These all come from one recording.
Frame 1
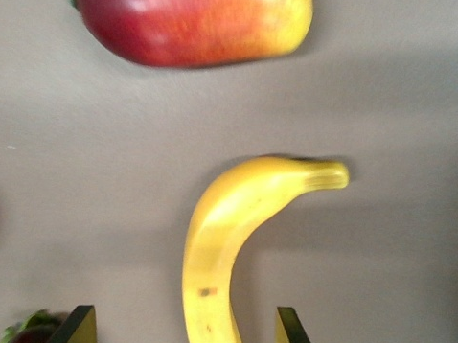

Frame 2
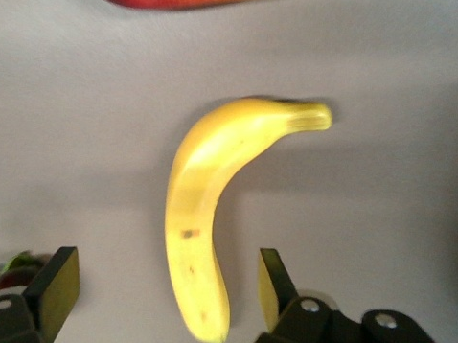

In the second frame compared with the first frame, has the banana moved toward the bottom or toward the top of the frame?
Toward the top.
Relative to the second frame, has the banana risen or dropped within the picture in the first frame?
Dropped.
